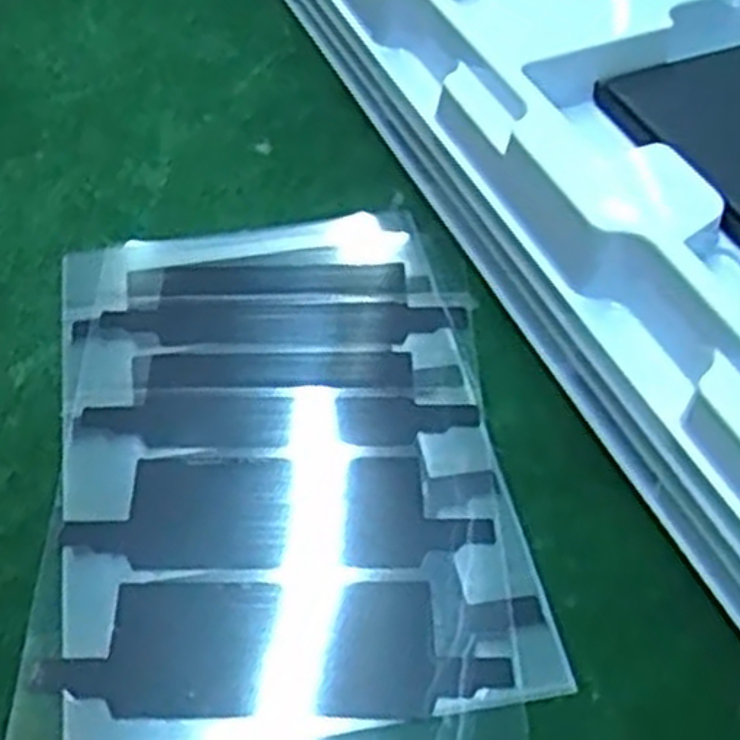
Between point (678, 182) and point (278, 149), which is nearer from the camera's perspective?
point (678, 182)

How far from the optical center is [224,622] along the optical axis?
0.143m

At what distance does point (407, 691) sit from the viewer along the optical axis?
138 mm

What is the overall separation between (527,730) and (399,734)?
0.016 metres

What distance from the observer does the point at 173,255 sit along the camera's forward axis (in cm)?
18.6

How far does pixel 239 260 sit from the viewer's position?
18.6 cm

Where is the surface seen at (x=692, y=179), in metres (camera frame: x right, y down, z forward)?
(0.049, -0.029, 0.160)

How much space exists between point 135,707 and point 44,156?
11.9cm

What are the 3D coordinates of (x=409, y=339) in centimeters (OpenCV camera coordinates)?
(0.7, -0.5, 17.4)

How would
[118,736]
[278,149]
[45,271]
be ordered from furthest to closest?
[278,149] > [45,271] > [118,736]

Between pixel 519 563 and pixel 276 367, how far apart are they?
5.1cm

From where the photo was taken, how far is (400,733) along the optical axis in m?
0.135

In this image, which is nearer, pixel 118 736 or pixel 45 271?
pixel 118 736

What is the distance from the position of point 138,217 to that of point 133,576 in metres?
0.078

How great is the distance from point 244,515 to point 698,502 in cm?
6.3

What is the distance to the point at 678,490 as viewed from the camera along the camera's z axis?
14.4 centimetres

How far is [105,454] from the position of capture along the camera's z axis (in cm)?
15.9

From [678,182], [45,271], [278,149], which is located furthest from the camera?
[278,149]

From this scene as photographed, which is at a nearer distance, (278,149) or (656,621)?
(656,621)

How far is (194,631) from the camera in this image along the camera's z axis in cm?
14.2

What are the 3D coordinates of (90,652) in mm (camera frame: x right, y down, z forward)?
(-37, 38, 139)

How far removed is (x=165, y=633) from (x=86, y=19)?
0.159m

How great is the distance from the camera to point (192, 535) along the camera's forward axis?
15.1 centimetres
